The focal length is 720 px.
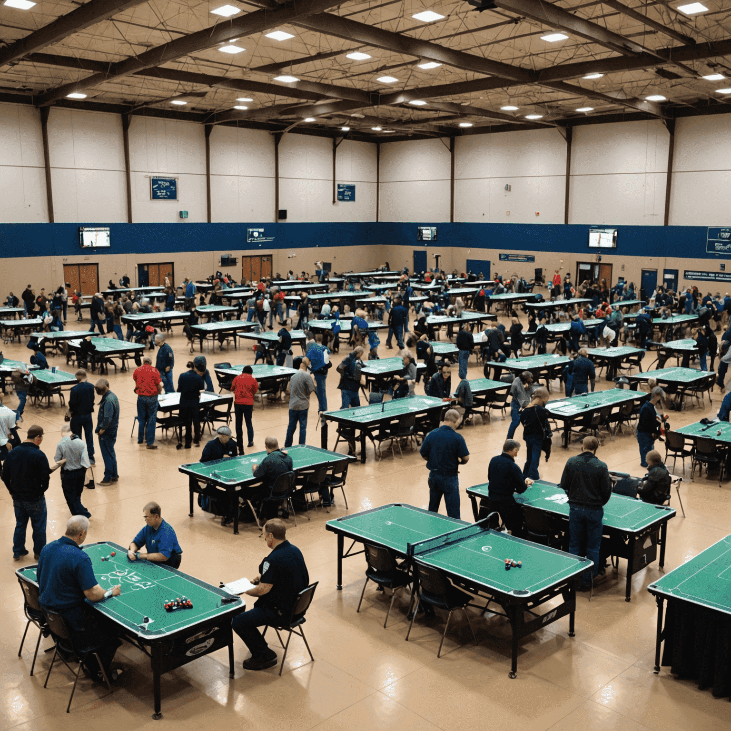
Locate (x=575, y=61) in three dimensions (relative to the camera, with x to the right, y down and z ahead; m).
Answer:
(6.78, -9.82, 23.25)

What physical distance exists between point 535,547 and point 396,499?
3714 mm

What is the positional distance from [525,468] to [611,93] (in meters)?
22.9

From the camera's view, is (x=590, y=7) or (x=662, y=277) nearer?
(x=590, y=7)

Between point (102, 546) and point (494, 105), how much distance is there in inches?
1203

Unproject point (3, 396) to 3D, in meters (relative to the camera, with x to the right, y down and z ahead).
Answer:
(-8.57, 0.73, 17.05)

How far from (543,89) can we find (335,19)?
14.7 meters

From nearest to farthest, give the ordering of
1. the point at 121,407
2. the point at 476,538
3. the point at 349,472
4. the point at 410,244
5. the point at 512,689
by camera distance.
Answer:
the point at 512,689
the point at 476,538
the point at 349,472
the point at 121,407
the point at 410,244

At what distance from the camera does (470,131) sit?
40188 mm

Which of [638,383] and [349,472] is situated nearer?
[349,472]

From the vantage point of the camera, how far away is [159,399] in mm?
13641

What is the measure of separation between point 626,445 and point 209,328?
12.6 metres

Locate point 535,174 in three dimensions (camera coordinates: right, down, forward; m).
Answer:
(8.86, -9.95, 37.62)

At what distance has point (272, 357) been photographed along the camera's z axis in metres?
19.3

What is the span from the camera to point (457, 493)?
8.88 metres

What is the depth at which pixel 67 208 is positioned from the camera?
31875 millimetres

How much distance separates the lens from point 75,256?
1282 inches

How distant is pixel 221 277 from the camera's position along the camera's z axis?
3559 cm

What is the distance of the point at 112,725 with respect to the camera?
18.1 ft

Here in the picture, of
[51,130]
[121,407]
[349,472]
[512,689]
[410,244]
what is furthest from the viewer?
[410,244]

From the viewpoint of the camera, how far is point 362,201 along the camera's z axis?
4450 centimetres

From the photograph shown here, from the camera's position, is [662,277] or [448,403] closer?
[448,403]

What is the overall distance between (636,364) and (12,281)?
2569 centimetres
